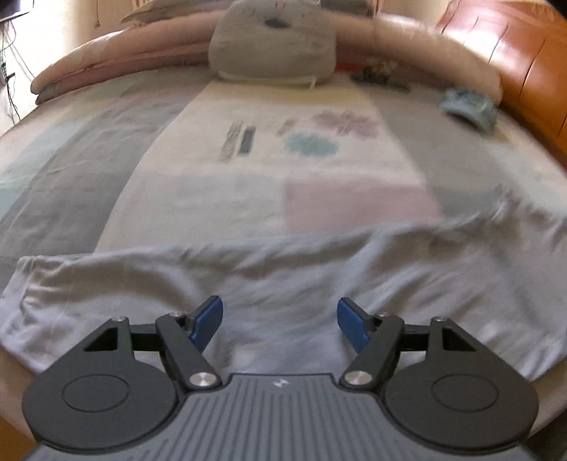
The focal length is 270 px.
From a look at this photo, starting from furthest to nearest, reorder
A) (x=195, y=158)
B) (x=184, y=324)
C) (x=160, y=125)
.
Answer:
(x=160, y=125) > (x=195, y=158) > (x=184, y=324)

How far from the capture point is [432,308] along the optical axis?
0.166m

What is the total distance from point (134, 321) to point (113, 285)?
0.037m

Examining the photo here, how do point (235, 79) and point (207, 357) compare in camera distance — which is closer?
point (207, 357)

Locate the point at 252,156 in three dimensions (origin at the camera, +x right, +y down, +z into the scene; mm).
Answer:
(-33, -95, 295)

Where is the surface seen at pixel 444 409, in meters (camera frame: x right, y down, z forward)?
(0.037, 0.038, 0.042)

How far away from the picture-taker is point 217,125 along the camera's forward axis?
351 millimetres

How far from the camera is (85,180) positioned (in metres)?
0.261

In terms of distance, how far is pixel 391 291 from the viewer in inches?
6.92

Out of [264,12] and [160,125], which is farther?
[264,12]

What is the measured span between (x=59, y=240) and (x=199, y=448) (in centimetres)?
26.5

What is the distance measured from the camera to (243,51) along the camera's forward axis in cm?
47.4

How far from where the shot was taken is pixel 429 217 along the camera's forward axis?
0.783 ft

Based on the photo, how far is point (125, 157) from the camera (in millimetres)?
291

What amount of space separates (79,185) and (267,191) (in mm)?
238

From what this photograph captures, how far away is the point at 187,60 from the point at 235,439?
895 mm

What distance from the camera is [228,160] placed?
287 mm

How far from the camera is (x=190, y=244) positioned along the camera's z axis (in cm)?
19.3

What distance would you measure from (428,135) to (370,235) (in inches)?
12.01

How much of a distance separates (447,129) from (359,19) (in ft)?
1.533

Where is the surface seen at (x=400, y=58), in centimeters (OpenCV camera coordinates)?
(37.1, -55.9, 61.6)

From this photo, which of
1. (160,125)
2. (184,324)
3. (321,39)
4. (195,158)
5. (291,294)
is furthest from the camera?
(321,39)
